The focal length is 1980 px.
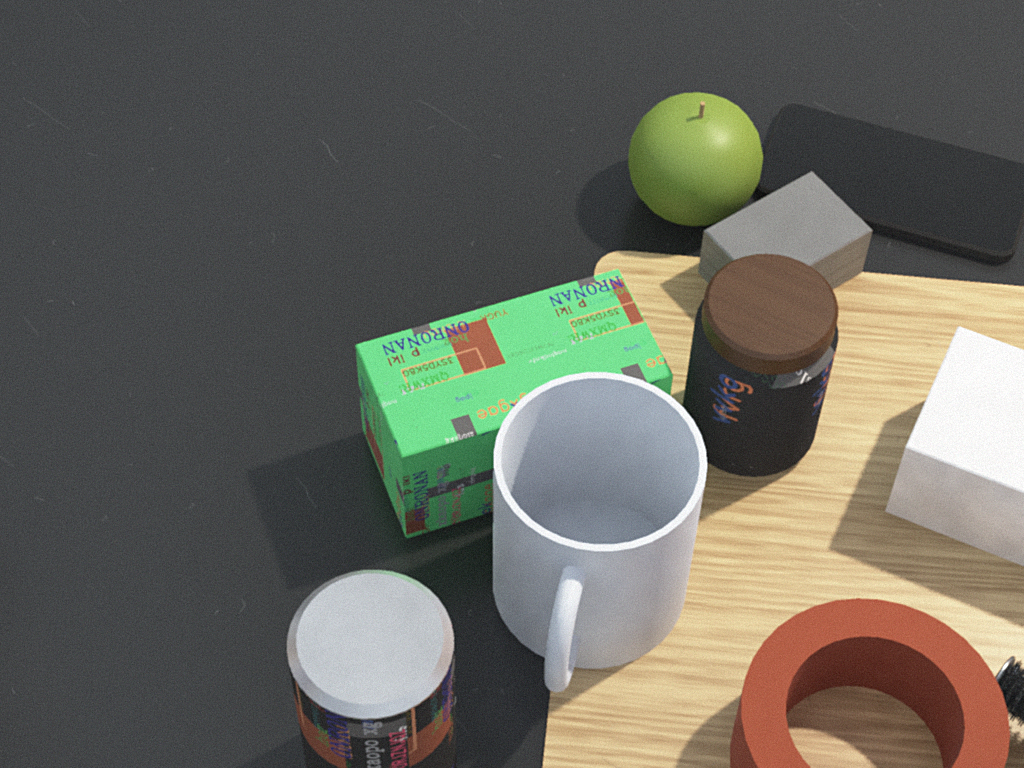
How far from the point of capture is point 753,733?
2.753 feet

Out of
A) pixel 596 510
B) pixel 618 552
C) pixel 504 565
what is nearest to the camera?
pixel 618 552

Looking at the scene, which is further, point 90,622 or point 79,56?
point 79,56

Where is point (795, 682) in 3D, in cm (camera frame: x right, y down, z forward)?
(12.4, 13.1, 87.0)

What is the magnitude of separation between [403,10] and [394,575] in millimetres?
462

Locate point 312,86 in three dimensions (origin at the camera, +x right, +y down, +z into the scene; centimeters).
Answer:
(-11.2, -16.8, 111.9)

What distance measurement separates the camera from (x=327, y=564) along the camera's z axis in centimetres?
94.1

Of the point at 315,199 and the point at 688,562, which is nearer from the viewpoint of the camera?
the point at 688,562

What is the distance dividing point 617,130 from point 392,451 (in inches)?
11.11

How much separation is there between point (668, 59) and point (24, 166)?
1.199 feet

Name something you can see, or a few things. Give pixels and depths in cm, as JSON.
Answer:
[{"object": "jar", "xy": [761, 363], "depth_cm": 89.2}, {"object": "mug", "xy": [597, 492], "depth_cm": 95.0}]

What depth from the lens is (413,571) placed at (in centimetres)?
93.9

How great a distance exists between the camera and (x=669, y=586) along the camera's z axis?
0.874m

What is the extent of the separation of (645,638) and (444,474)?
11.8cm

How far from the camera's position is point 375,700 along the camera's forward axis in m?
0.766

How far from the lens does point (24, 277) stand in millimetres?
1038

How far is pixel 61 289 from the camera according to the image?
103.4 centimetres

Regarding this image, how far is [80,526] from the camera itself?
951 millimetres
